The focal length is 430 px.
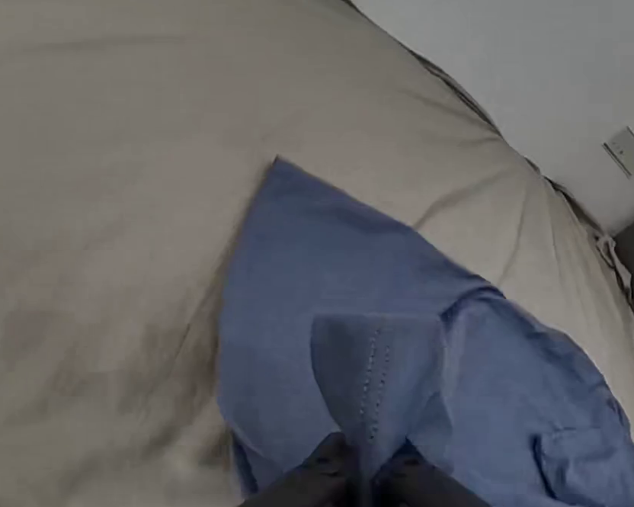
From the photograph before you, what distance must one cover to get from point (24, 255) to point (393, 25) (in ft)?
3.38

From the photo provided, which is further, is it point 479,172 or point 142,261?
point 479,172

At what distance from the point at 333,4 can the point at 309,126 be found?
1.886 ft

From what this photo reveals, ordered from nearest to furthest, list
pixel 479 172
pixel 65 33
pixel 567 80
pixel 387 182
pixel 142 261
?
pixel 142 261 < pixel 65 33 < pixel 387 182 < pixel 479 172 < pixel 567 80

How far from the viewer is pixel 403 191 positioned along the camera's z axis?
572 mm

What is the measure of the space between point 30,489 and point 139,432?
75 mm

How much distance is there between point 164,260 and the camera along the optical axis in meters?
0.31

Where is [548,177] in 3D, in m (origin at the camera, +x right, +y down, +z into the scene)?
(0.721, -0.242, 1.213)

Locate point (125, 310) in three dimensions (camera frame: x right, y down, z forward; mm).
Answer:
(-127, 37, 269)

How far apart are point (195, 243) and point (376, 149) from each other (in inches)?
13.82

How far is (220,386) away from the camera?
269mm

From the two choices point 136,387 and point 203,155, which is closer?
point 136,387

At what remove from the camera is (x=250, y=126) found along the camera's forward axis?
45.9cm

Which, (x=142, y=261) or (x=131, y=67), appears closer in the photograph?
(x=142, y=261)

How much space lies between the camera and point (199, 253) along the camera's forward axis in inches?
13.05

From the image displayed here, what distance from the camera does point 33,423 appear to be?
196 millimetres

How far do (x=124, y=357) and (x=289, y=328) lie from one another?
0.12m

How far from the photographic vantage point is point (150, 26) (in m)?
0.46

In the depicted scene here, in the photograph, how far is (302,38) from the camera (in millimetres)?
679

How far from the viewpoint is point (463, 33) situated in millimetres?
977

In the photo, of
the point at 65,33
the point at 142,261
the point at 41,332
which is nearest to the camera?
the point at 41,332

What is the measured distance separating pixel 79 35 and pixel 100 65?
0.181 feet

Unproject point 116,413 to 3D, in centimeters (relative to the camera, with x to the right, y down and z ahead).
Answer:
(-11.9, 9.3, 22.8)
